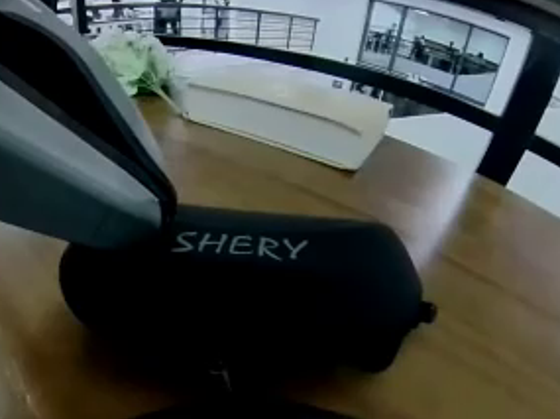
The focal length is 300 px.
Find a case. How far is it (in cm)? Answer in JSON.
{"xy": [256, 290], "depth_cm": 10.9}
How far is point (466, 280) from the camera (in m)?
0.18
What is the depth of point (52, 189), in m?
0.06
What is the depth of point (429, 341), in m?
0.14
